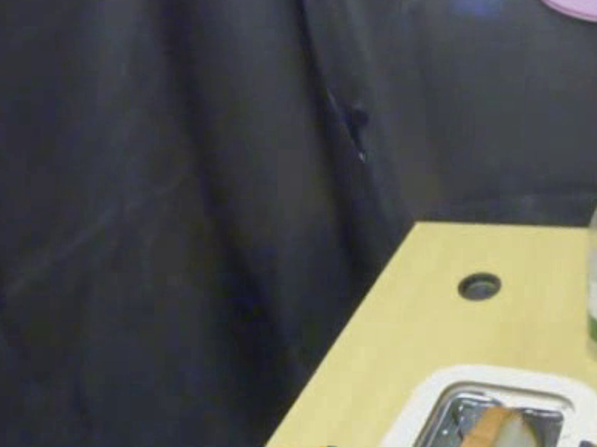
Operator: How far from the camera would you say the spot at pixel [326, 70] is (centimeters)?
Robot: Estimated at 81.9 centimeters.
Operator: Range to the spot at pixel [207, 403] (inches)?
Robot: Roughly 28.2 inches from the viewpoint.
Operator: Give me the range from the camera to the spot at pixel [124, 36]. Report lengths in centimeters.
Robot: Maybe 60.7 centimeters.
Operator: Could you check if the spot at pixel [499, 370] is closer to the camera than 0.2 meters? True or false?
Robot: false
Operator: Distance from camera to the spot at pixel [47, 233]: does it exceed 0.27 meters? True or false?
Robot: true
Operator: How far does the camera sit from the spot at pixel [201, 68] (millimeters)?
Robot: 716 millimeters or so.
